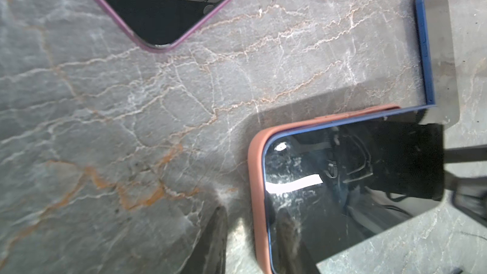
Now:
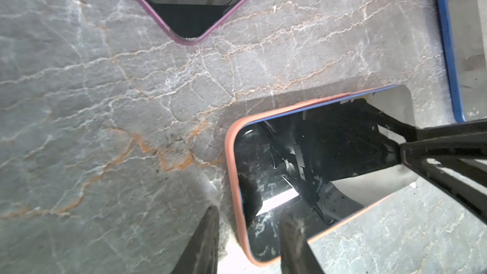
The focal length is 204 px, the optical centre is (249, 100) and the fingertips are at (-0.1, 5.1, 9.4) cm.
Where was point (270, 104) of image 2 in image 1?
[255, 121]
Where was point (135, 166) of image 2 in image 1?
[86, 208]
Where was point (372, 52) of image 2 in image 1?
[358, 61]
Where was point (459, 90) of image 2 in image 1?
[434, 99]
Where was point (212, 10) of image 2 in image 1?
[189, 7]
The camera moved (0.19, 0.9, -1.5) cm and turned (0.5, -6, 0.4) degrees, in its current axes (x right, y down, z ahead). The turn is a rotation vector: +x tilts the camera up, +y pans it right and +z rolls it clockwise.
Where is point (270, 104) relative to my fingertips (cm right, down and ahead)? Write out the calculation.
In image 1: (255, 121)
Lens distortion: small, but non-square pixels can throw off triangulation
Depth ~ 12.7 cm
Right of the camera = (x - centre x) * depth / focal length = (270 - 249) * 12.7 / 204 = 1.3 cm
Down from the camera = (y - centre y) * depth / focal length = (104 - 100) * 12.7 / 204 = 0.2 cm
Offset = (right, down, depth) - fingertips = (1.3, 0.2, 12.7) - (-0.1, 5.1, 9.4) = (1.4, -4.9, 3.3) cm
Between the fingers? no
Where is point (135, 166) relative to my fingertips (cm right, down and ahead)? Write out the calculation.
In image 1: (86, 208)
Lens distortion: small
Without the rotation = (86, 208) rotated by (-0.5, 6, -0.4) degrees = (118, 203)
Parallax in y = 203 - 166 = 37 px
Pixels from centre = 203 - 100 = 103 px
Depth = (focal length * move down - pixels from centre * move ahead) / parallax = (204 * 0.9 - 103 * (-1.5)) / 37 = (183.6 - (-154.5)) / 37 = 338.1 / 37 = 9.1 cm
Right of the camera ~ -5.1 cm
Down from the camera ~ 2.8 cm
Offset = (right, down, depth) - fingertips = (-5.1, 2.8, 9.1) - (-0.1, 5.1, 9.4) = (-5.0, -2.3, -0.3) cm
Between the fingers? no
